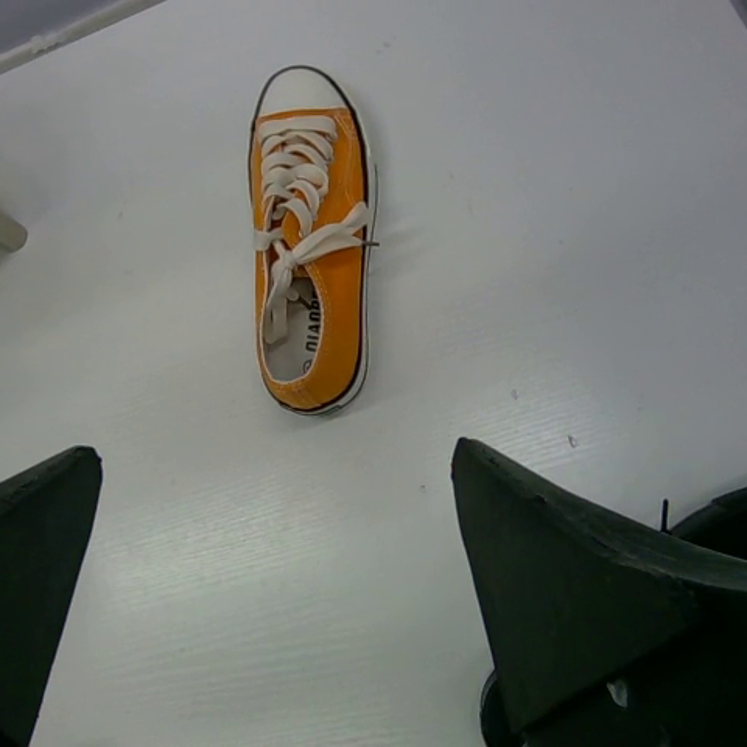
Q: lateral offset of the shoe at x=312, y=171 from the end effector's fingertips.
0.017 m right.

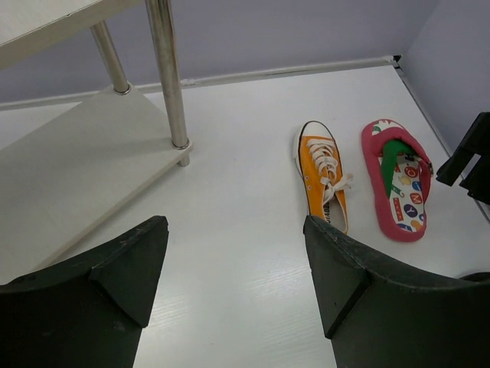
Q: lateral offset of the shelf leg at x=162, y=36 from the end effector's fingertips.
0.082 m left.

